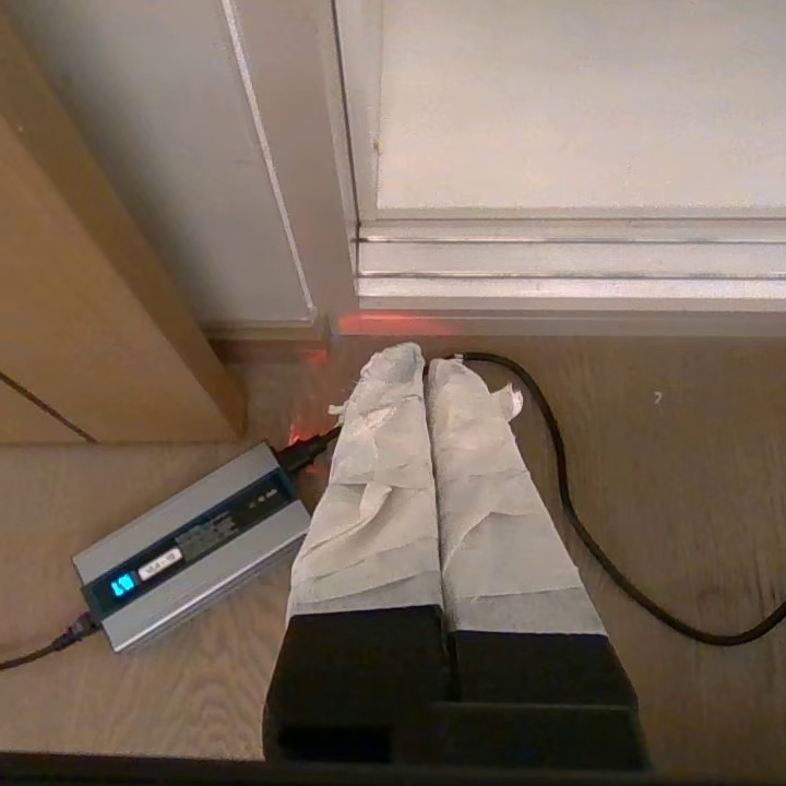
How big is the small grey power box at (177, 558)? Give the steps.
Real size ≈ 22.1 cm
Edges: (90, 612), (294, 488)
Size in the image = √((294 − 90)² + (612 − 488)²) = 239 px
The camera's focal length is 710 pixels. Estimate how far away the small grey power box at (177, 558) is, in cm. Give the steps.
Distance = focal length × real size ÷ size in the image = 710 × 22.1 ÷ 239 = 65.7 cm
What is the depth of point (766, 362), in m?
0.754
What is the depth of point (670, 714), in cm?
64.3
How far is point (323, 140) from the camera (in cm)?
50.2
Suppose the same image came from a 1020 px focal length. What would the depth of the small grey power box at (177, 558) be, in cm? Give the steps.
Distance = focal length × real size ÷ size in the image = 1020 × 22.1 ÷ 239 = 94.3 cm
